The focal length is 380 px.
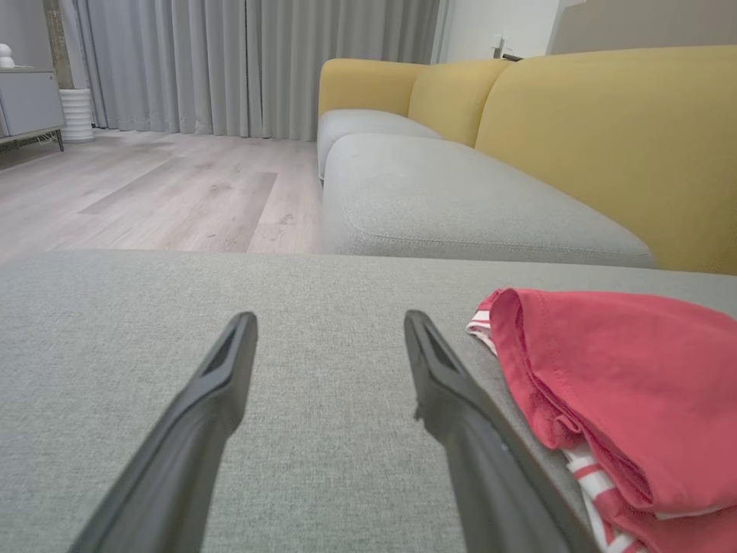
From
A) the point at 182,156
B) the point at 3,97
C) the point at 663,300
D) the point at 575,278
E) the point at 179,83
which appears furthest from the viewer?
the point at 179,83

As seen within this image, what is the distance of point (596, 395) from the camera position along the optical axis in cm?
20.4

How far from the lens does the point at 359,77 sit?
2.530 metres

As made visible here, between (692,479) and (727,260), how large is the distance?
678 millimetres

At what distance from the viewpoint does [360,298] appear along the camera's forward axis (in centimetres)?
31.3

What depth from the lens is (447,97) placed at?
189.4 centimetres

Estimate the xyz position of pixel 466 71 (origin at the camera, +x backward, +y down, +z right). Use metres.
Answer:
(-1.738, -0.915, 0.432)

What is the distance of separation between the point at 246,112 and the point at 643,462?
370.2cm

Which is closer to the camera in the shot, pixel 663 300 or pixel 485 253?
pixel 663 300

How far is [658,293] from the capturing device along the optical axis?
39.5 centimetres

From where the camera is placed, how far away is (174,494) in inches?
2.10

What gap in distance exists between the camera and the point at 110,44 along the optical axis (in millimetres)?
2915

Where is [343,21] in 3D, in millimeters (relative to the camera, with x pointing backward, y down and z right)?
(-3085, -2085, -206)

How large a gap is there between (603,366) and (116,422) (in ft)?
0.861

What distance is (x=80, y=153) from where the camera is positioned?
7.393 feet

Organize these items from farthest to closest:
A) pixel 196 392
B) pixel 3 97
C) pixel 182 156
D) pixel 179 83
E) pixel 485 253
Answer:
pixel 179 83 > pixel 182 156 > pixel 3 97 > pixel 485 253 > pixel 196 392

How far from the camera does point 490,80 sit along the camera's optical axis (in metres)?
1.540

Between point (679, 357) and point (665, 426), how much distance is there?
0.049 meters

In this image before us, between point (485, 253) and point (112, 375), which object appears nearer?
point (112, 375)

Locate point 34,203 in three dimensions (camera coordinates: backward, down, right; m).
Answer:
(-1.428, -0.318, -1.419)

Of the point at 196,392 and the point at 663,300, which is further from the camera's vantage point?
the point at 663,300

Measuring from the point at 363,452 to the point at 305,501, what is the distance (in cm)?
3.7

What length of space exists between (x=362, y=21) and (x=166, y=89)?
5.786 ft
